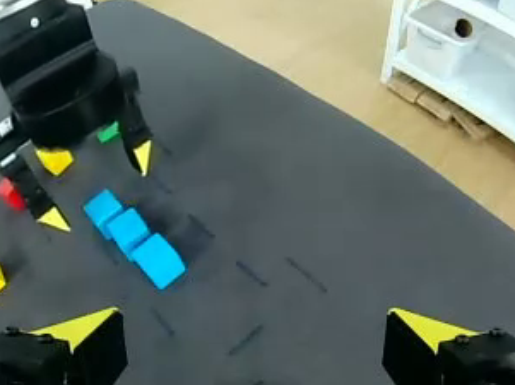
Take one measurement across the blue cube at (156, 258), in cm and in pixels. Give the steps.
True size ≈ 3.8 cm
Edge pixels: (144, 243), (174, 278)
Size in pixels = √((174 − 144)² + (278 − 243)²) = 46 px
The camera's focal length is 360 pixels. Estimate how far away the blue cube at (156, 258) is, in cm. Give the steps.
Depth = focal length × true size / size in pixels = 360 × 3.8 / 46 = 29.7 cm
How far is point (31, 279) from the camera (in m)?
0.299
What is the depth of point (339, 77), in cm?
160.9
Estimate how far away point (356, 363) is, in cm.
24.9
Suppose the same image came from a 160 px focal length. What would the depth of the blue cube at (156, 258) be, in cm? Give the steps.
Depth = focal length × true size / size in pixels = 160 × 3.8 / 46 = 13.2 cm
